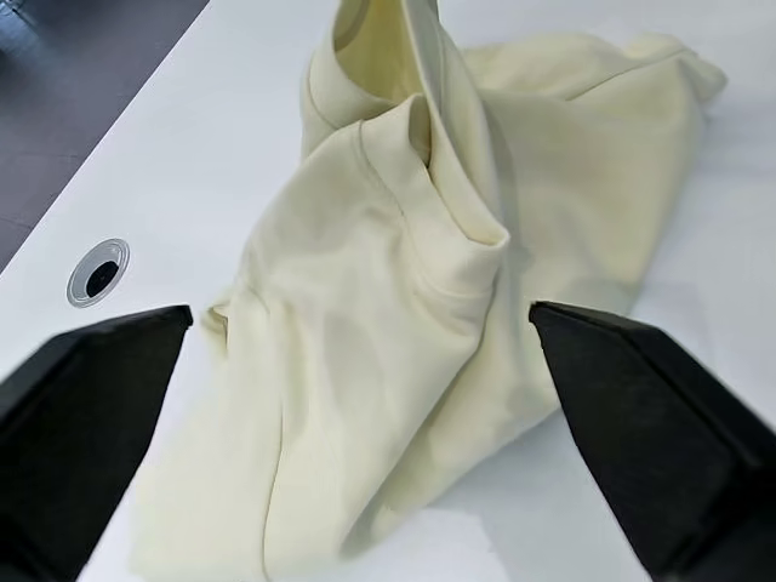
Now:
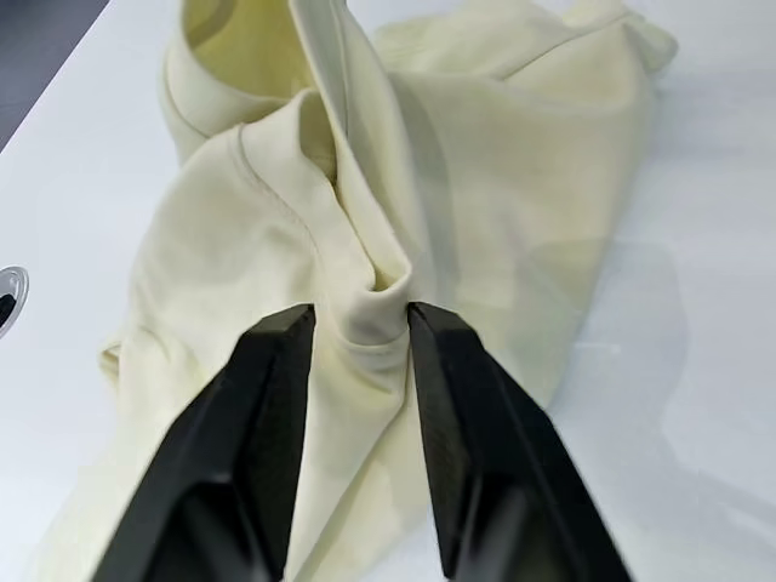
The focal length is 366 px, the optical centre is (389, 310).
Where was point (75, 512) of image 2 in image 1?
[166, 451]
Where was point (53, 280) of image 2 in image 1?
[150, 255]
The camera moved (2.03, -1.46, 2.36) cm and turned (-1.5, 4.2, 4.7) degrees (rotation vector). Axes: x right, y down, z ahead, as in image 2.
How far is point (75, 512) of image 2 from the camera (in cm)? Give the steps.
Same point in image 1: (166, 451)
Lens distortion: small
Without the rotation = (166, 451) rotated by (1.5, -4.2, -4.7) degrees = (143, 466)
Parallax in x = 143 - 75 = 68 px
Pixels from centre = 143 - 389 = -246 px
Depth = (focal length * move right - pixels from centre * move ahead) / parallax = (366 * 2.03 - (-246) * 2.36) / 68 = (742.98 - (-580.56)) / 68 = 1323.54 / 68 = 19.5 cm
